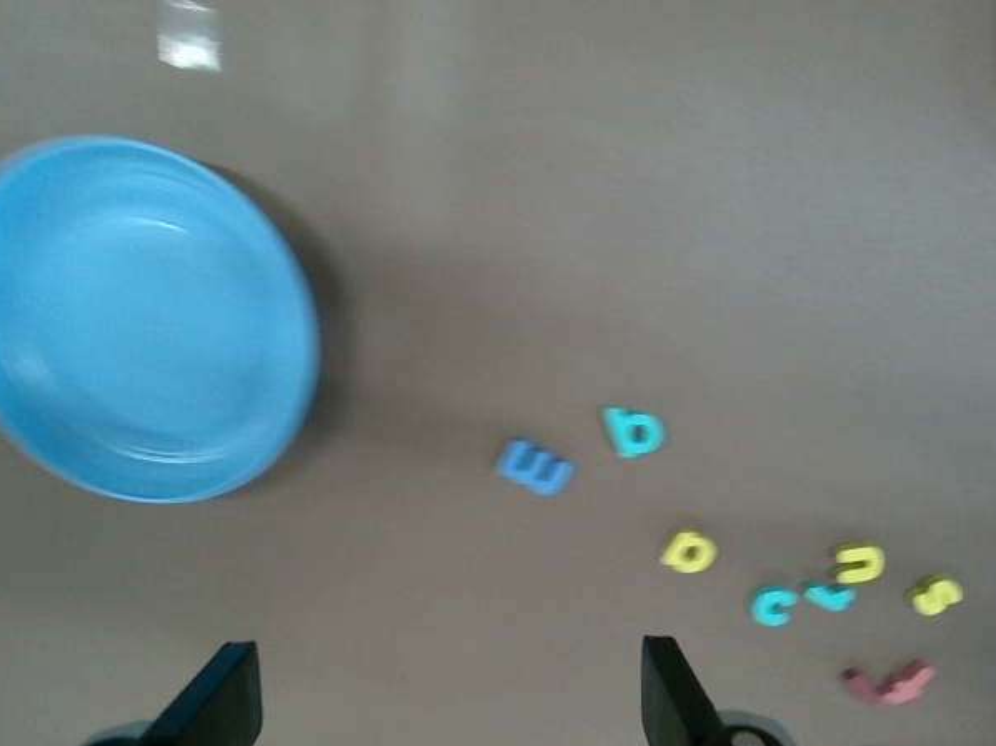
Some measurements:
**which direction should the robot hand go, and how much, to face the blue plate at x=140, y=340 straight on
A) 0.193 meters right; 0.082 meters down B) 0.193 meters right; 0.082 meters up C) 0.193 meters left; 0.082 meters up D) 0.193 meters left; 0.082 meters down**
C)

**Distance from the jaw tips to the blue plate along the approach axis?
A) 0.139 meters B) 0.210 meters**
B)

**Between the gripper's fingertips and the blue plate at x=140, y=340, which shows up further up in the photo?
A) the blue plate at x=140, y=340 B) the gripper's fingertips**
A)

